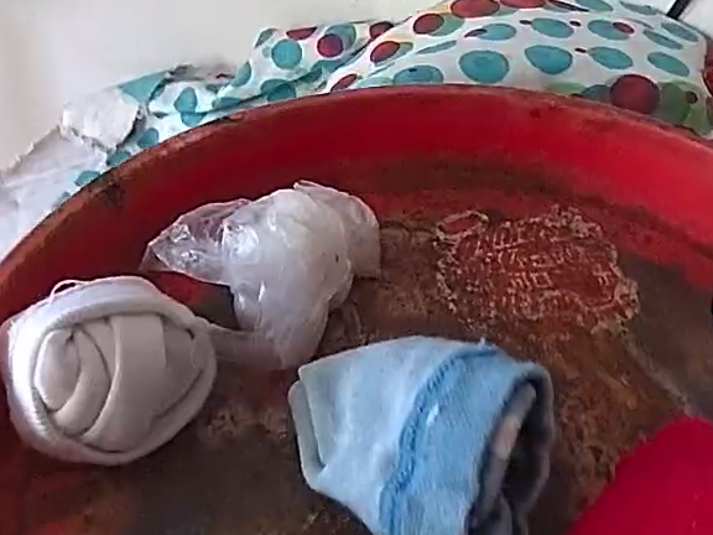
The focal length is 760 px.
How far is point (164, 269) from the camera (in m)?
0.234
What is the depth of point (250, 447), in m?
0.221
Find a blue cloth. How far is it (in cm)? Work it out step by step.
Pixel: (402, 424)
Edge pixels: (357, 515), (493, 348)
Size in the image = √((493 − 357)² + (515 − 348)²) = 215 px
True size ≈ 4.9 cm
Distance from the camera = focal length × true size / size in the image = 760 × 4.9 / 215 = 17.3 cm
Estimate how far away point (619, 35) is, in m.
0.376
